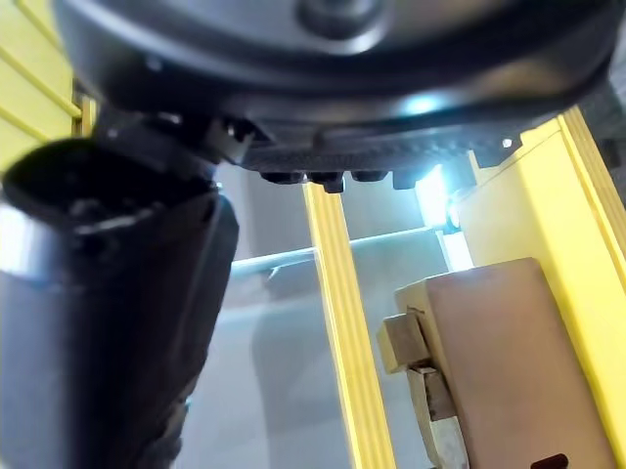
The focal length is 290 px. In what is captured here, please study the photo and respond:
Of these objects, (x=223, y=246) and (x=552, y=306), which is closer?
(x=223, y=246)

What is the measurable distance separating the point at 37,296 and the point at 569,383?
85.3 cm

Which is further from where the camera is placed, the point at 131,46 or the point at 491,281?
the point at 491,281

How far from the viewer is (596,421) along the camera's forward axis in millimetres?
579

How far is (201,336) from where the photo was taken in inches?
2.87

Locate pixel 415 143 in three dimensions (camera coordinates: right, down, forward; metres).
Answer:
(0.020, -0.020, 0.062)

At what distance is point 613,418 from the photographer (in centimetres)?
54.0

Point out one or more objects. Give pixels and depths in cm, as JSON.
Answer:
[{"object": "brown box", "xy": [509, 370], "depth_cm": 61.5}]

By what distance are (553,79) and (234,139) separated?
0.06 metres

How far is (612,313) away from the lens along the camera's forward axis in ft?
1.72

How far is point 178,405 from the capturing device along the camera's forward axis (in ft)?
0.24

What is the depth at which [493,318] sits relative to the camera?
64.1 centimetres

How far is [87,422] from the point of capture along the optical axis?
0.05 meters

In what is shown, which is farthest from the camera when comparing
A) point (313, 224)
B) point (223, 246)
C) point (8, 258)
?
point (313, 224)

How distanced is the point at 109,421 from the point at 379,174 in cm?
9.6

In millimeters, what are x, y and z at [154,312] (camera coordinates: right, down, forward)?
(-31, 14, 55)

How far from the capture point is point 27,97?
0.48 metres

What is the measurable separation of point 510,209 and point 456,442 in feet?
1.80
